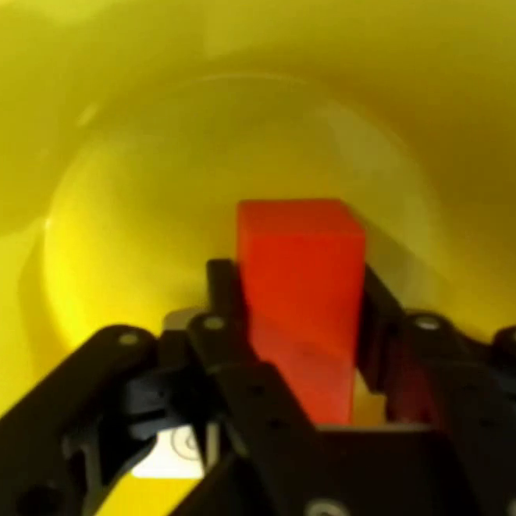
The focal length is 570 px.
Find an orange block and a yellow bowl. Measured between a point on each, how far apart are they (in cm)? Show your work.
Orange block: at (300, 236), depth ≈ 13.7 cm
Yellow bowl: at (144, 88), depth ≈ 15.1 cm
Difference across the image ≈ 5.5 cm
Depth difference = 15.1 - 13.7 = 1.4 cm
Straight-line distance = √(difference across the image² + depth difference²) = √(5.5² + 1.4²) = 5.7 cm
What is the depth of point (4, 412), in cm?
9.7
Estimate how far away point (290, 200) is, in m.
0.162
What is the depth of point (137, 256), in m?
0.173
